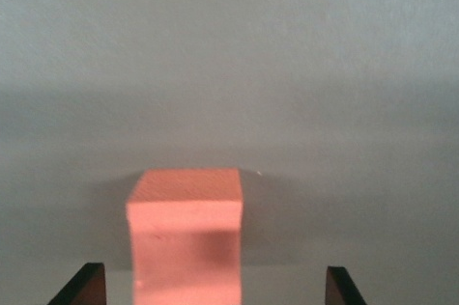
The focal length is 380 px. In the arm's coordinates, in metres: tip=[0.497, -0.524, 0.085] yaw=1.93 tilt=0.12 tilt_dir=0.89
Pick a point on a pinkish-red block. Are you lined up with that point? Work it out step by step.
Pinkish-red block: pixel (184, 211)
Spot straight below the gripper: (216, 259)
Offset right in the picture ≈ -0.016 m
Offset up in the picture ≈ 0.026 m
Picture right, in the arm's axes = (cos(yaw), sin(yaw)) = (cos(1.93), sin(1.93)) = (-0.352, 0.936)
Picture up, in the arm's axes = (-sin(yaw), cos(yaw)) = (-0.936, -0.352)
Move = offset right × picture right + offset up × picture up = -0.016 × (-0.352, 0.936) + 0.026 × (-0.936, -0.352) = (-0.019, -0.024) m
Goal = tip + move = (0.497, -0.524) + (-0.019, -0.024) = (0.478, -0.548) m
Length of the move = √((-0.019)² + (-0.024)²) = 0.031 m
Lined up (within 0.02 m)? 0.031 ≥ 0.02, so no
